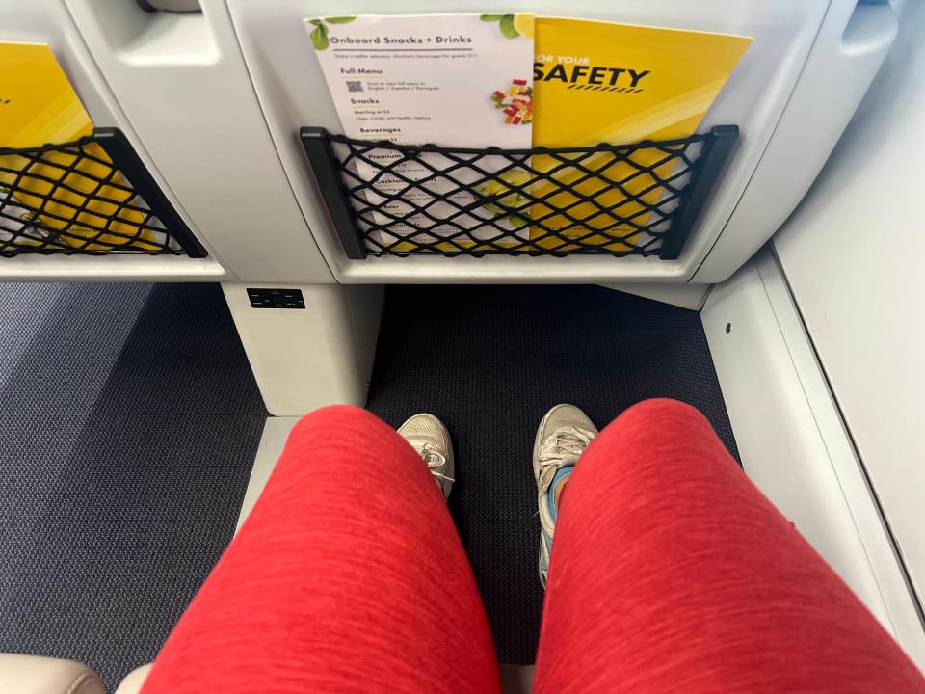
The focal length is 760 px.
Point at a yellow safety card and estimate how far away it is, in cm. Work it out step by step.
Location: (618, 111)
Edges: (541, 244), (668, 30)
Span in pixels = √((668 − 541)² + (244 − 30)²) = 249 px
Actual span ≈ 18.5 cm
Distance from the camera = focal length × actual span ÷ span in pixels = 760 × 18.5 ÷ 249 = 56.5 cm
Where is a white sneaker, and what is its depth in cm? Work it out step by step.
Location: (556, 463)
Edges: (542, 586), (568, 405)
Span in pixels = √((568 − 542)² + (586 − 405)²) = 183 px
Actual span ≈ 22.6 cm
Distance from the camera = focal length × actual span ÷ span in pixels = 760 × 22.6 ÷ 183 = 93.9 cm
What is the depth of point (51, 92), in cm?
58.2
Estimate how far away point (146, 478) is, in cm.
100.4
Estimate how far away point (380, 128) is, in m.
0.606
